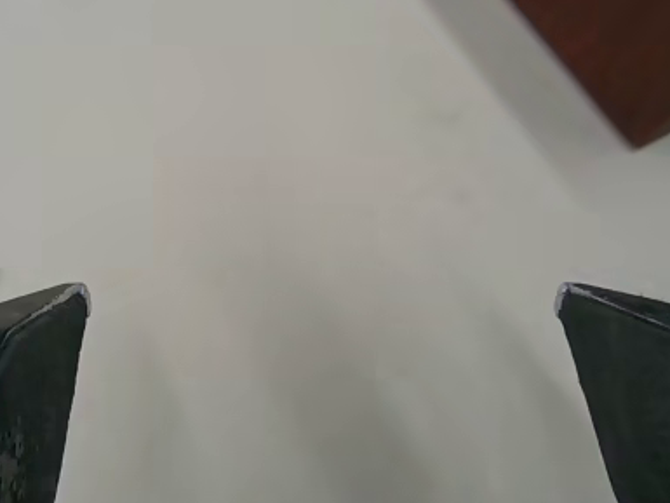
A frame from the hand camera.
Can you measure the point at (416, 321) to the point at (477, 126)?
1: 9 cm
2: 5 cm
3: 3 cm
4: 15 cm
2: 5 cm
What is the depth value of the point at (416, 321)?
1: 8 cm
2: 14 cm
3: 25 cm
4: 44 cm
2: 14 cm
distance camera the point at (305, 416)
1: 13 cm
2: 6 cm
1: 13 cm
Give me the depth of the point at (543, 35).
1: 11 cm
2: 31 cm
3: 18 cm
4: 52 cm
3: 18 cm
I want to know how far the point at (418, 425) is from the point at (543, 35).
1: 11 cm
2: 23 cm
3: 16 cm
1: 11 cm
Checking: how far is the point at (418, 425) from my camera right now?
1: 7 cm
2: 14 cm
2: 14 cm
